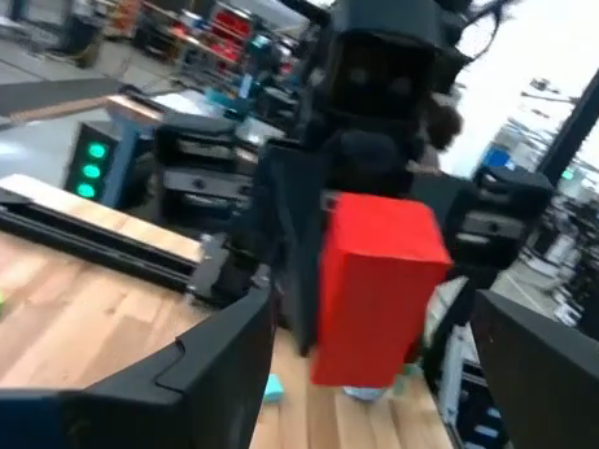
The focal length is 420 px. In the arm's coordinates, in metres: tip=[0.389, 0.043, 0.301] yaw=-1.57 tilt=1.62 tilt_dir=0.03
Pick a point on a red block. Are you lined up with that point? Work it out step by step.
Red block: at (374, 292)
Spot straight below the gripper: (382, 310)
Error right in the picture ≈ -0.003 m
Error up in the picture ≈ 0.007 m
Picture right, in the arm's axes = (cos(yaw), sin(yaw)) = (cos(-1.57), sin(-1.57)) = (0.001, -1.000)
Picture up, in the arm's axes = (-sin(yaw), cos(yaw)) = (1.000, 0.001)
Move = error right * picture right + error up * picture up = -0.003 * (0.001, -1.000) + 0.007 * (1.000, 0.001) = (0.007, 0.003) m
New position = tip + move = (0.389, 0.043) + (0.007, 0.003) = (0.396, 0.046) m
Distance to move = sqrt(0.007^2 + 0.003^2) = 0.008 m
Lined up (within 0.02 m)? 0.008 < 0.02, so yes
